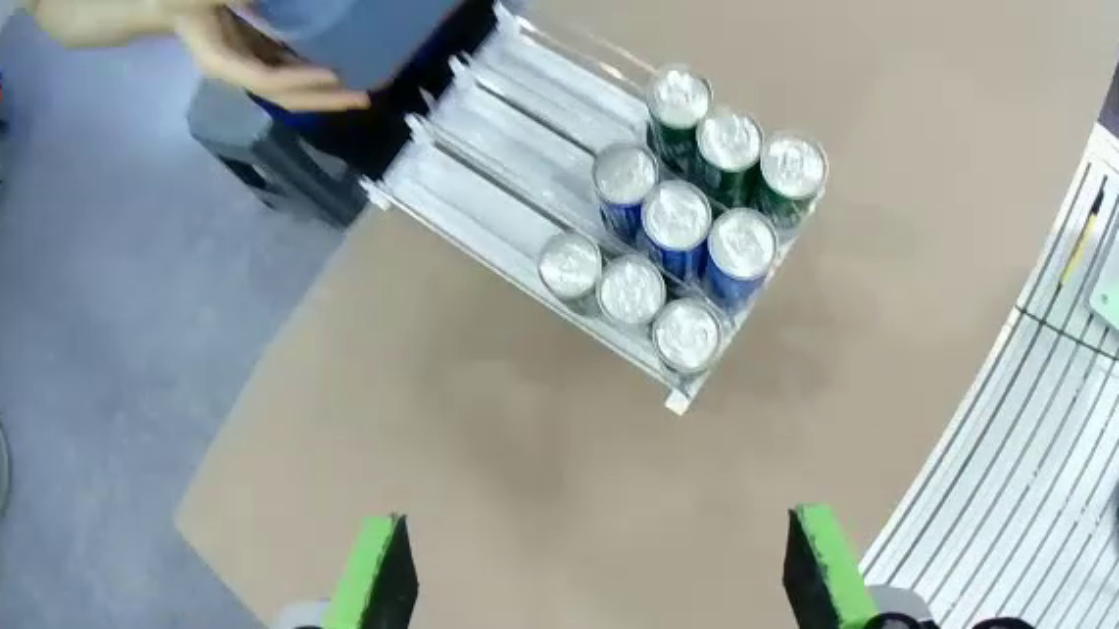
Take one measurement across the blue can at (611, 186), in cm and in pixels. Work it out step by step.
Real size ≈ 4.0 cm
Endpoints: (594, 181), (644, 198)
Apparent size = √((644 - 594)² + (198 - 181)²) = 53 px
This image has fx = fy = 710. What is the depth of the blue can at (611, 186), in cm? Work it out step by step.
Depth = focal length × real size / apparent size = 710 × 4.0 / 53 = 53.6 cm
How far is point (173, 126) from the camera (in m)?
1.79
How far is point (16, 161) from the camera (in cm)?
187.6
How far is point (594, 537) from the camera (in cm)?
62.6
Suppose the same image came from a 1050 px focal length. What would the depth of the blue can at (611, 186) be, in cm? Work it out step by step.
Depth = focal length × real size / apparent size = 1050 × 4.0 / 53 = 79.2 cm
